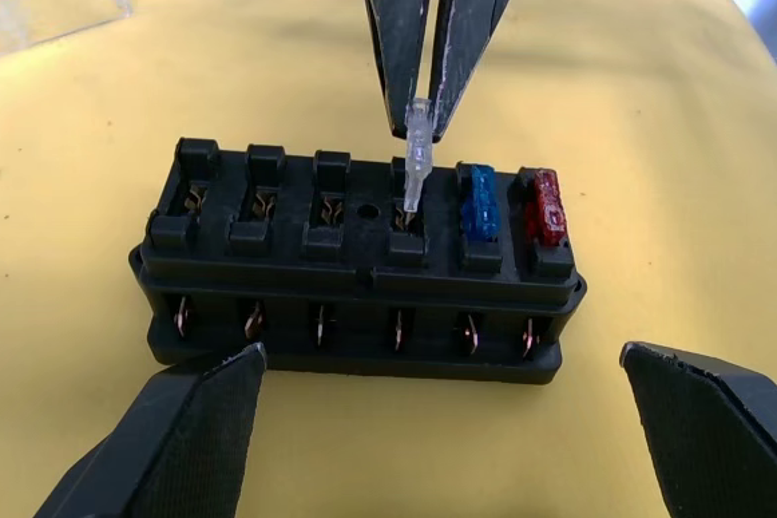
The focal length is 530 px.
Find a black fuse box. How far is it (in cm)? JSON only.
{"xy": [294, 253], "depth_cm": 11.0}
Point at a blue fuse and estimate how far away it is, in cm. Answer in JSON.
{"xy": [479, 212], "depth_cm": 11.3}
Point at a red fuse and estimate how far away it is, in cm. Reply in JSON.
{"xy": [544, 212], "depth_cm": 11.4}
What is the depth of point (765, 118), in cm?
20.1
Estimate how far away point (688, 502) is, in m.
0.079
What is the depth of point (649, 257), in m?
0.154
